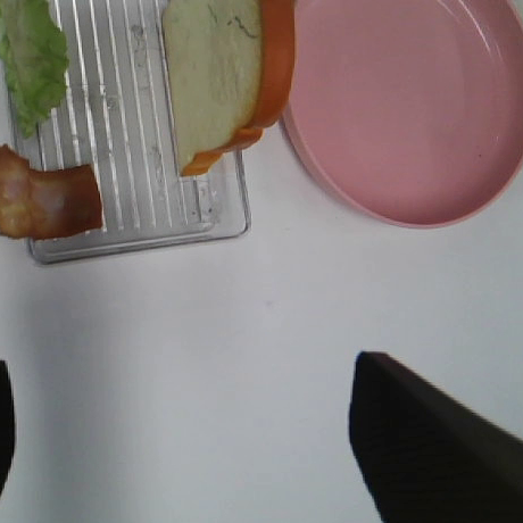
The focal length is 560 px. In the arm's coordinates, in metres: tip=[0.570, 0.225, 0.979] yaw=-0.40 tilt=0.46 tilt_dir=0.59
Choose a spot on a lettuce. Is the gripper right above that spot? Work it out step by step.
Lettuce: pixel (30, 46)
Going straight down, the gripper lands at: (67, 302)
Gap right in the picture ~ -0.026 m
Gap up in the picture ~ 0.155 m
Picture right, in the arm's axes = (cos(yaw), sin(yaw)) = (cos(-0.40), sin(-0.40)) = (0.921, -0.389)
Picture up, in the arm's axes = (-sin(yaw), cos(yaw)) = (0.389, 0.921)
Move = gap right * picture right + gap up * picture up = -0.026 * (0.921, -0.389) + 0.155 * (0.389, 0.921) = (0.036, 0.153) m
Target = tip + move = (0.570, 0.225) + (0.036, 0.153) = (0.606, 0.378) m
Distance to move = sqrt(0.036**2 + 0.153**2) = 0.157 m
Lined up (within 0.02 m)? 0.157 >= 0.02, so no
